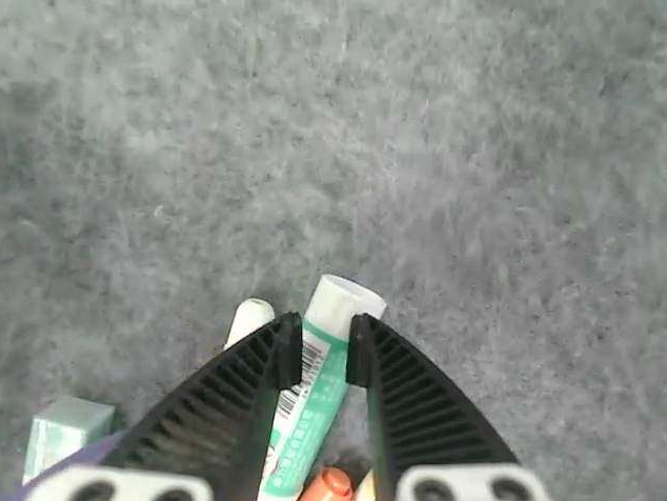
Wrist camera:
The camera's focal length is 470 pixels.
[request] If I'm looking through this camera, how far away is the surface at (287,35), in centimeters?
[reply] About 13.5 centimeters
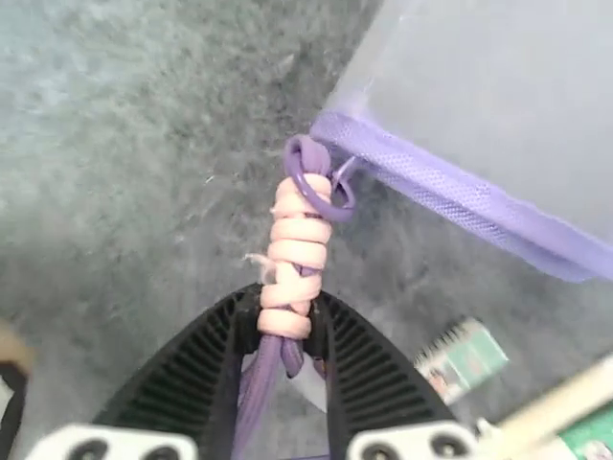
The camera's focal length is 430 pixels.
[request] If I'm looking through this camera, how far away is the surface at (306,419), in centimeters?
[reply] About 17.1 centimeters
